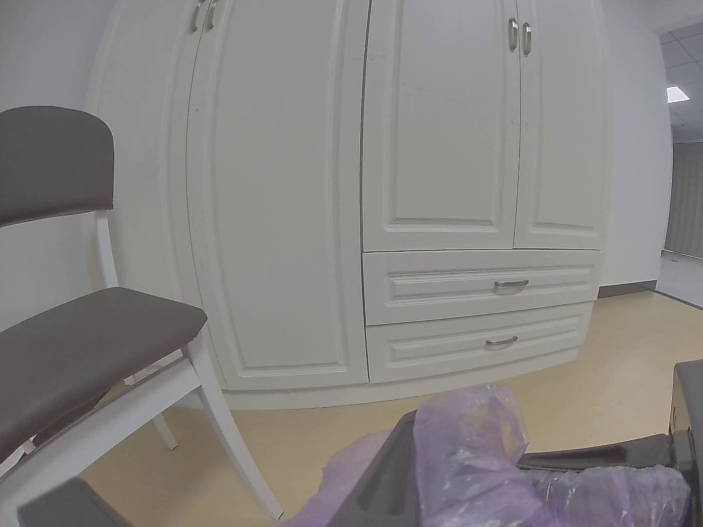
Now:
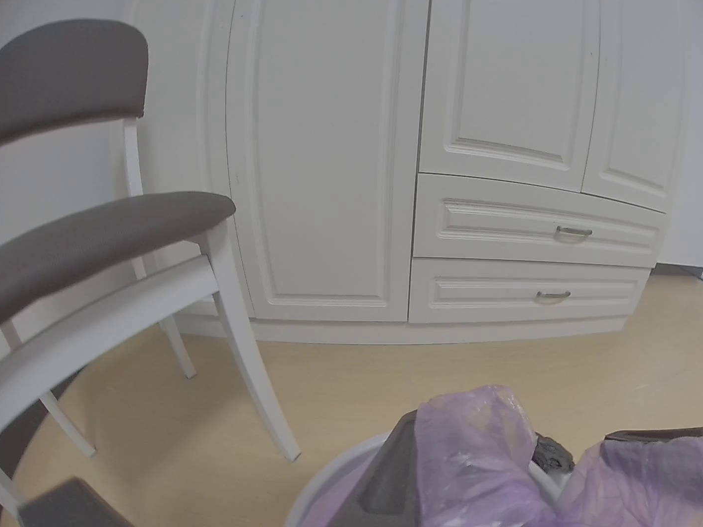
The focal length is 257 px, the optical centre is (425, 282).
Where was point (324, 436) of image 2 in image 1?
[303, 495]
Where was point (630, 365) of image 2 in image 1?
[586, 392]
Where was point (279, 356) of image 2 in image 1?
[253, 424]
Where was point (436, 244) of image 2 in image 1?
[386, 312]
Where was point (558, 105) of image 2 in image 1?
[484, 175]
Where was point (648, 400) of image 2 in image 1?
[605, 423]
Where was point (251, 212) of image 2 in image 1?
[216, 296]
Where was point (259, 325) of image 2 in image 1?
[232, 396]
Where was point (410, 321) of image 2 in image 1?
[371, 381]
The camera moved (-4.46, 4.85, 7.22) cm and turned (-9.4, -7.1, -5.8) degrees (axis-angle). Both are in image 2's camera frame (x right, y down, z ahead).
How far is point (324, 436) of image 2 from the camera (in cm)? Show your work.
Same point in image 1: (303, 495)
Lens distortion: too large to triangulate
Depth by eye ≈ 42.8 cm
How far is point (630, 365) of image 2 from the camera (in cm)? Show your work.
Same point in image 1: (586, 392)
Lens distortion: too large to triangulate
Depth by eye ≈ 64.3 cm
